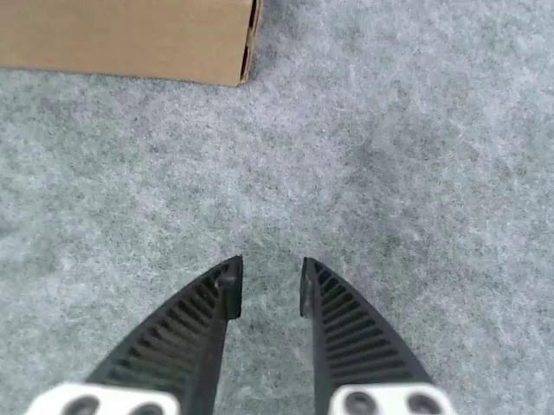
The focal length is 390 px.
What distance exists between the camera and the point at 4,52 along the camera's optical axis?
140mm

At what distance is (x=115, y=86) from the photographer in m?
0.16

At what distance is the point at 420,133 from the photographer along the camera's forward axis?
0.569 ft

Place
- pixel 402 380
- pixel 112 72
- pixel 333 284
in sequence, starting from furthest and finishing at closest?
pixel 112 72 > pixel 333 284 > pixel 402 380

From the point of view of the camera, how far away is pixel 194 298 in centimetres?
10.9

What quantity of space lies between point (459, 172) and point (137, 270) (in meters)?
0.14

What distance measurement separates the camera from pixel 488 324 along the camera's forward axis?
16.0 cm

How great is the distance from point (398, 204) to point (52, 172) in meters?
0.14

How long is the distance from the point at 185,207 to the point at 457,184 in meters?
0.12

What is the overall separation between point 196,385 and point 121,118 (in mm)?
113

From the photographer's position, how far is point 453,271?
0.533 ft

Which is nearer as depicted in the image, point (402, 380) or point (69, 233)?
point (402, 380)

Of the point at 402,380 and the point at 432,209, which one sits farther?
the point at 432,209

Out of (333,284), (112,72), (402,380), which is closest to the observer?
(402,380)

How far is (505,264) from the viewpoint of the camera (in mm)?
167

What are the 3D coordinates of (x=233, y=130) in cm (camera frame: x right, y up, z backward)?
(-2.1, 3.2, -16.0)

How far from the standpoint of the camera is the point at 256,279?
148 mm

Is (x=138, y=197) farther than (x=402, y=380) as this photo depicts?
Yes

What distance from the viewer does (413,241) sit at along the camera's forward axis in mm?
162

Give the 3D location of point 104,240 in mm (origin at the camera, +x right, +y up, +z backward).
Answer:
(-66, -12, -144)

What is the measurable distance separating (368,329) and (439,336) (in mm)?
80

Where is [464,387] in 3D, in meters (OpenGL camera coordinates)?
(0.070, -0.070, -0.153)

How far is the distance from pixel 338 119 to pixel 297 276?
69 millimetres
